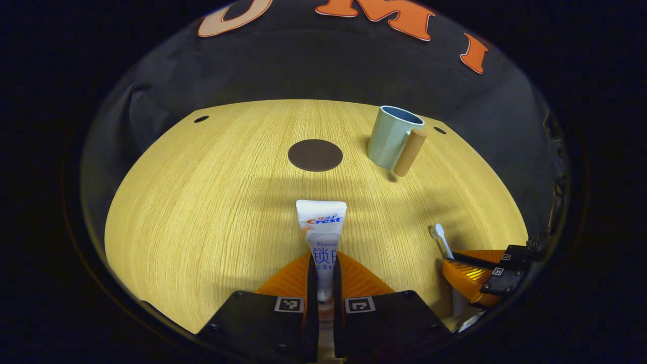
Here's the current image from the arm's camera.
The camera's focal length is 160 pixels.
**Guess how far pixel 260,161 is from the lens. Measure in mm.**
256mm

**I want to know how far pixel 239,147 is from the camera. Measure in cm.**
28cm

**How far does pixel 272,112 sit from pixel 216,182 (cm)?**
27cm

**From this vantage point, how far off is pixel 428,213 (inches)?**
9in

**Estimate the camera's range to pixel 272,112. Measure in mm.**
379mm

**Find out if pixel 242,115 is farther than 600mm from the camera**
No

